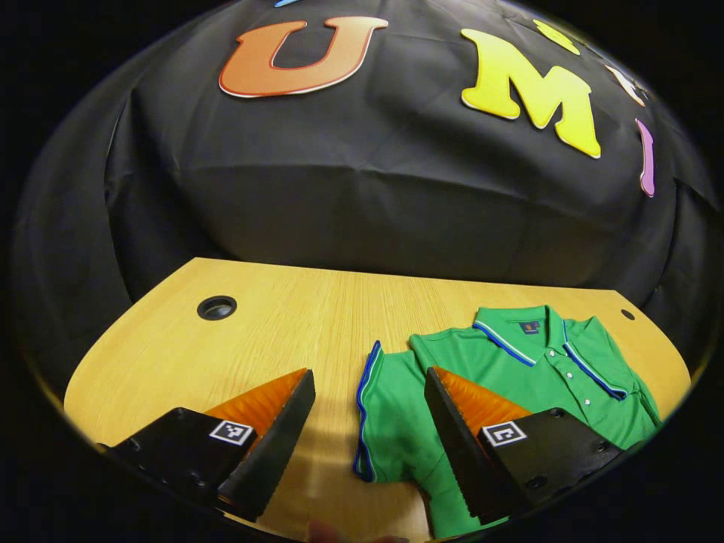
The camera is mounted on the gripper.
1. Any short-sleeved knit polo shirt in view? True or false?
true
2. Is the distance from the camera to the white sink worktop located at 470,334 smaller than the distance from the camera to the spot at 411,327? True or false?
I don't see the white sink worktop anywhere in the frame.
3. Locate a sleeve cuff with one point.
366,411
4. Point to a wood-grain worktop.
273,332
